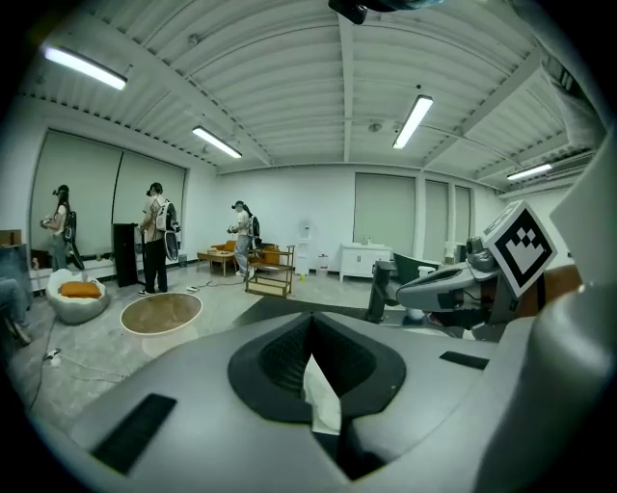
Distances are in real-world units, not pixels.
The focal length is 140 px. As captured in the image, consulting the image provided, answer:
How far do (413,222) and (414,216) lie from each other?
0.17 m

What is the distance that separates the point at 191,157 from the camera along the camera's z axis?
2.89 meters

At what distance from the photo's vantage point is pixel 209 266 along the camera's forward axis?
3.36 m

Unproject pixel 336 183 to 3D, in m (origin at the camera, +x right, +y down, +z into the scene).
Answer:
(0.654, -1.442, 3.410)

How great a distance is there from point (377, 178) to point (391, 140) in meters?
1.10

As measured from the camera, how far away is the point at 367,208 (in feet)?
11.08

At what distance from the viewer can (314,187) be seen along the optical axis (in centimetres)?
349.8

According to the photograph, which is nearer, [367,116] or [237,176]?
[367,116]

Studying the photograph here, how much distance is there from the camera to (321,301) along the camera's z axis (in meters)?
2.09

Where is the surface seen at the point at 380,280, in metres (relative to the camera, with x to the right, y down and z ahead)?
(0.202, 0.112, 0.389)

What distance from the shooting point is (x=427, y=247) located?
309.4 cm

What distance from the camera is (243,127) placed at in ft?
7.04

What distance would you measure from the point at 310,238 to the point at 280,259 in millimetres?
975

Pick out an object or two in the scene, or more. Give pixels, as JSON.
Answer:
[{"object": "round table", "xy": [160, 314]}]

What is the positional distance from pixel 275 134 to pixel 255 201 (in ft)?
6.03

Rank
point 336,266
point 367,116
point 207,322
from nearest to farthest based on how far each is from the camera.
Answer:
point 207,322
point 367,116
point 336,266

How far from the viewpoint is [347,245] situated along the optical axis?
304.7 centimetres
